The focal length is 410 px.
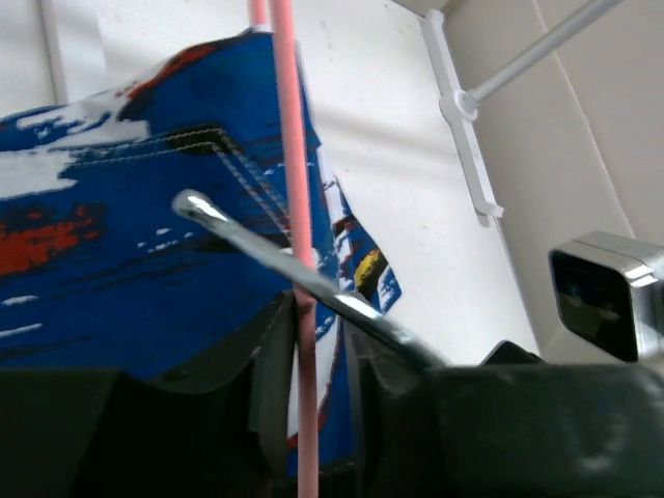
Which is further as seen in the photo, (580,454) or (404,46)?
(404,46)

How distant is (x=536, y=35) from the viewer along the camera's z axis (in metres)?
0.619

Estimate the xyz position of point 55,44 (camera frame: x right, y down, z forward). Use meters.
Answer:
(-0.192, -0.145, 0.277)

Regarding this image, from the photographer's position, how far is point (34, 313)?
18.2 cm

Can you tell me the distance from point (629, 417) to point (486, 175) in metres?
0.617

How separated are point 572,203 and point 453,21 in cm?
40.0

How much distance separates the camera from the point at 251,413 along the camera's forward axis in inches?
3.06

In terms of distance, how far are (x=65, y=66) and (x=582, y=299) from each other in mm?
335

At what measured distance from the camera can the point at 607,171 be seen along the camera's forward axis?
554mm

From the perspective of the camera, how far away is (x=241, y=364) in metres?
0.080

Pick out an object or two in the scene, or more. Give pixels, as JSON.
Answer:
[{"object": "pink hanger", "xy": [291, 125]}]

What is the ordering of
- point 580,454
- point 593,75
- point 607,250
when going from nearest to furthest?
point 580,454, point 607,250, point 593,75

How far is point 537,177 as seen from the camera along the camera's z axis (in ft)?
2.045

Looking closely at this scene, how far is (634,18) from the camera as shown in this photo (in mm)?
530

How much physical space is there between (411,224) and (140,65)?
0.317 metres

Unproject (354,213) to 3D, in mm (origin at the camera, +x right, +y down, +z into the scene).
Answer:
(21, -44, 431)

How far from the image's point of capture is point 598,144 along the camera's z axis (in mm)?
563

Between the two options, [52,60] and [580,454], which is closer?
[580,454]
